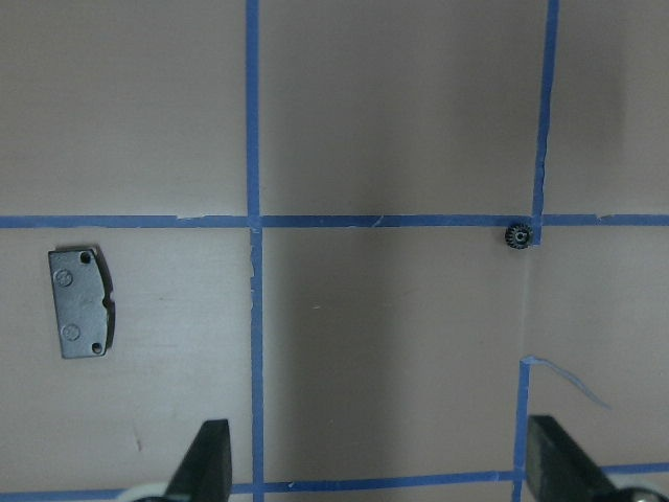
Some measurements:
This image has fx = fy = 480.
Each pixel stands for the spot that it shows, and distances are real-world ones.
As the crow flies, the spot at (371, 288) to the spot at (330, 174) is 10.4cm.
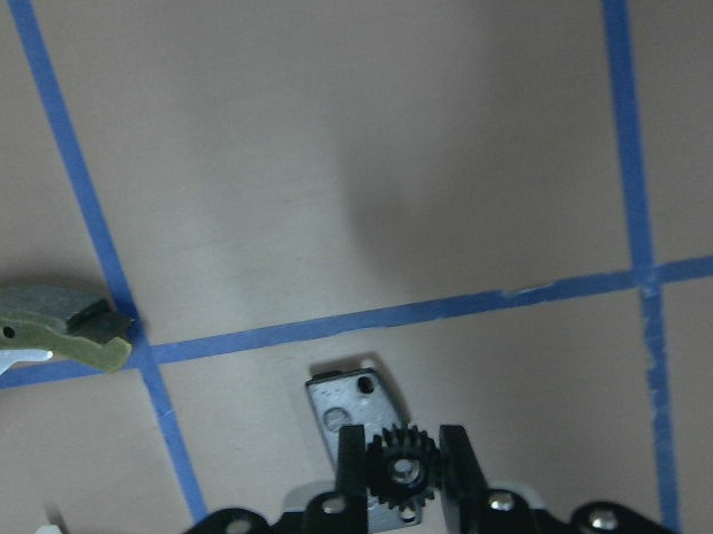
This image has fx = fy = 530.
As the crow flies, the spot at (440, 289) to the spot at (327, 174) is 7.3cm.
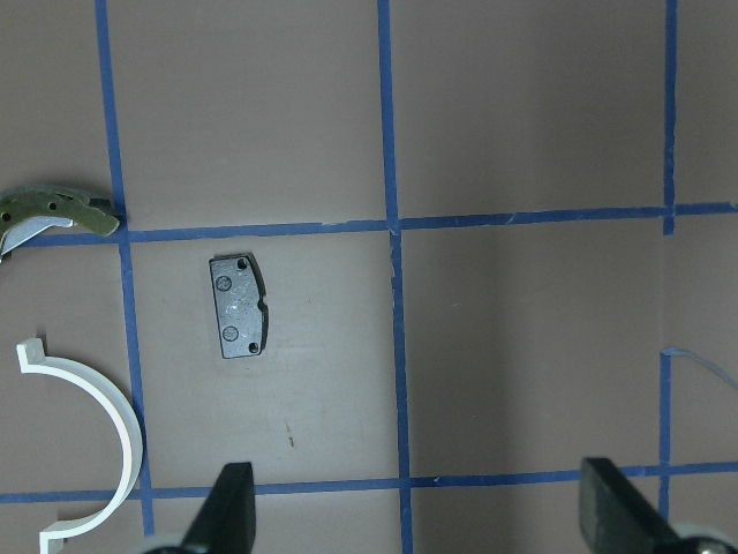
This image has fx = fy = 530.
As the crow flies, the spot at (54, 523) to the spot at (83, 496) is 3.9cm.
